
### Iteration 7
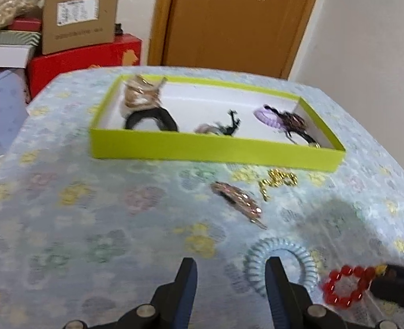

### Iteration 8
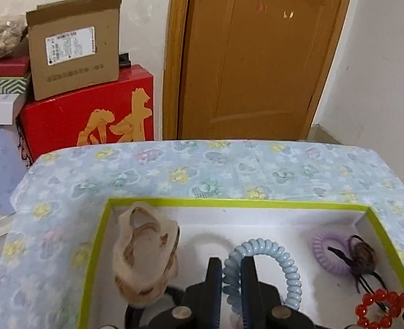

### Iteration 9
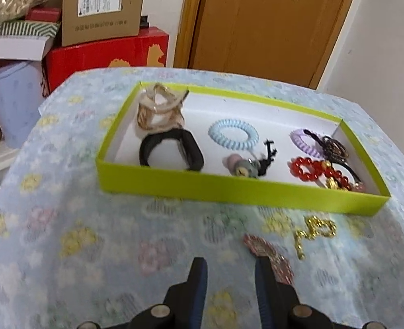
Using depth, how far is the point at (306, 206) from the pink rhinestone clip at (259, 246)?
I get 6.5 centimeters.
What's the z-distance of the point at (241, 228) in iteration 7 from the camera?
Approximately 18.5 centimeters.
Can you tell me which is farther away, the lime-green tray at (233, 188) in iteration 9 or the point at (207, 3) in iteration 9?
Looks like the point at (207, 3) in iteration 9.
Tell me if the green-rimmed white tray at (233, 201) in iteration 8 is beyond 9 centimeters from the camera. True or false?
True
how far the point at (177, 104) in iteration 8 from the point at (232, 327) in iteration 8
It's about 87.3 centimeters.
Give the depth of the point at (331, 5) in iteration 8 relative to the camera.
It's 90.1 centimeters away.
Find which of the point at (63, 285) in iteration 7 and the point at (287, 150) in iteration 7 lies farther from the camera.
The farther one is the point at (287, 150) in iteration 7.
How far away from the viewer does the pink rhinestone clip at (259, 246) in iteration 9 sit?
It's about 16.9 centimeters away.
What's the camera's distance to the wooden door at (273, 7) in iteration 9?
That's 89.2 centimeters.
